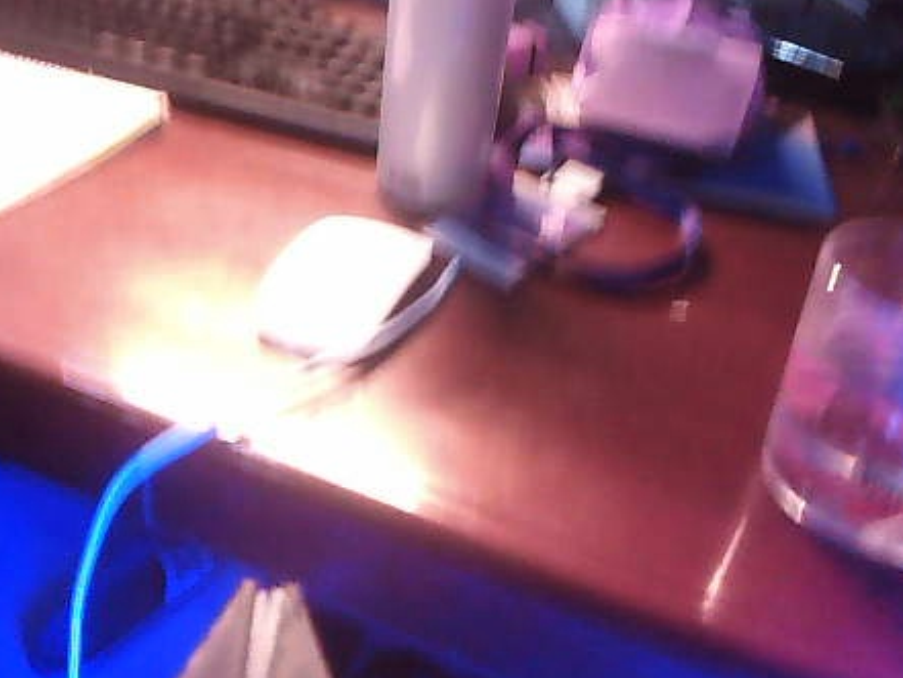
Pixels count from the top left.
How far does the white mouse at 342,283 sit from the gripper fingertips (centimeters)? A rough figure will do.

34 centimeters

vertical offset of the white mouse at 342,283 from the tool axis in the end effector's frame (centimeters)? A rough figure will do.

down: 15 centimeters

